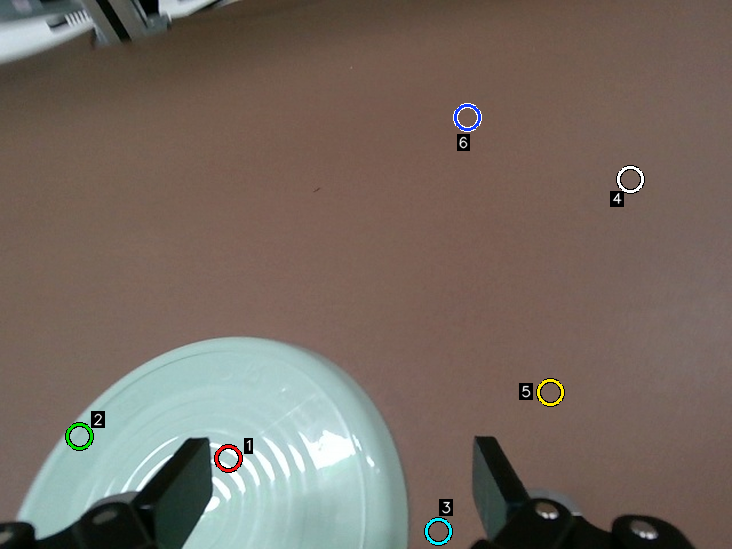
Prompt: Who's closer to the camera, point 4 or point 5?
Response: point 5

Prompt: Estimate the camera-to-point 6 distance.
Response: 32.3 cm

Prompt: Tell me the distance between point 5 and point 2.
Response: 23.5 cm

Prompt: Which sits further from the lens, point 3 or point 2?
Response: point 2

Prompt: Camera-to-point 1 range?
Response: 20.4 cm

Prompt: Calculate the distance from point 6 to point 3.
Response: 26.6 cm

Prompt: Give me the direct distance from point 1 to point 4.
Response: 27.9 cm

